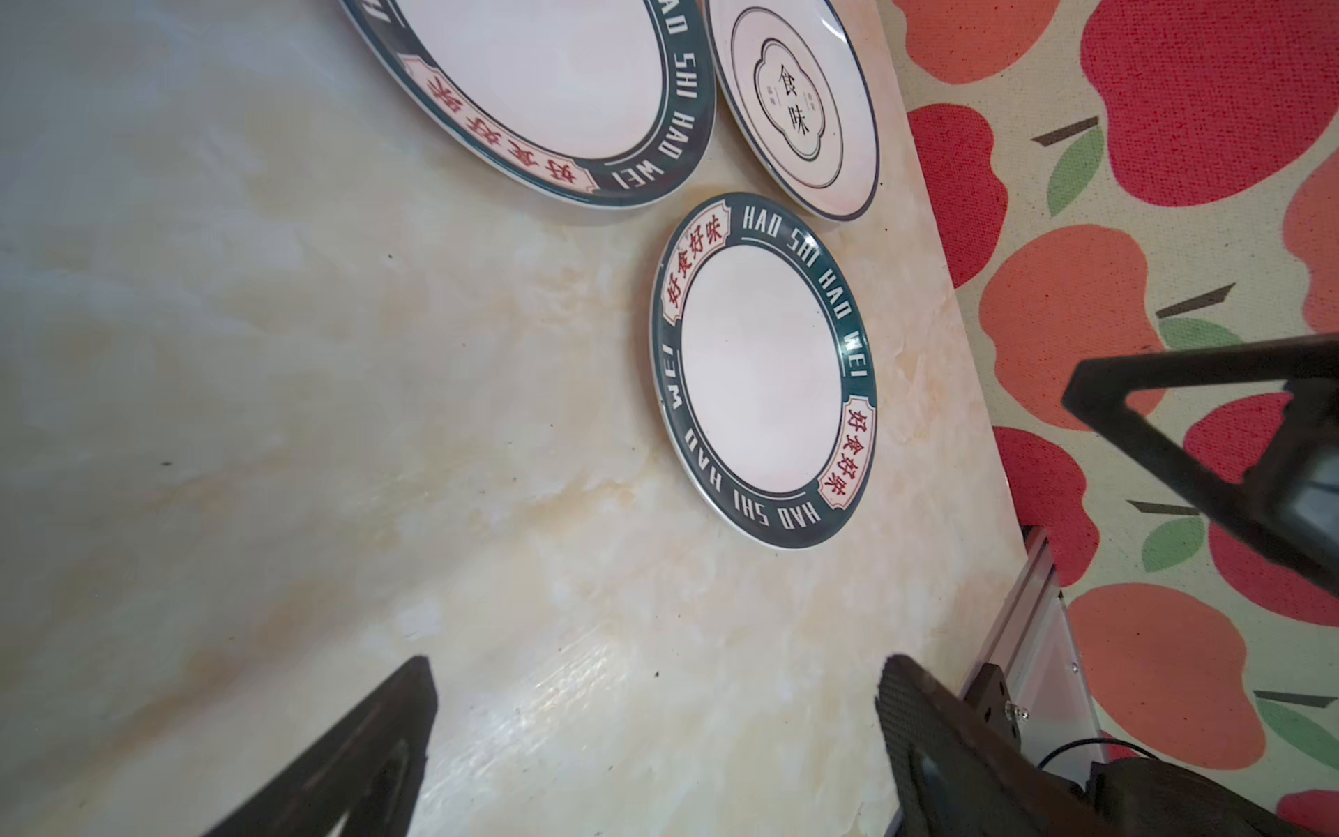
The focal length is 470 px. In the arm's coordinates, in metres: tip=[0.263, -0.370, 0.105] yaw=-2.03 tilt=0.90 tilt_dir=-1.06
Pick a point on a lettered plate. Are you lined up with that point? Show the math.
Lettered plate: at (760, 347)
Going straight down, the gripper lands at: (505, 616)
Offset right in the image ≈ 0.137 m
Offset up in the image ≈ 0.123 m
Image right, in the arm's axes = (cos(yaw), sin(yaw)) = (cos(-2.03), sin(-2.03)) = (-0.443, -0.896)
Image up, in the arm's axes = (-sin(yaw), cos(yaw)) = (0.896, -0.443)
Move = offset right × image right + offset up × image up = 0.137 × (-0.443, -0.896) + 0.123 × (0.896, -0.443) = (0.050, -0.177) m
New position = tip + move = (0.263, -0.370) + (0.050, -0.177) = (0.313, -0.547) m
Length of the move = √(0.050² + (-0.177)²) = 0.184 m
Lined up (within 0.02 m)? 0.184 ≥ 0.02, so no
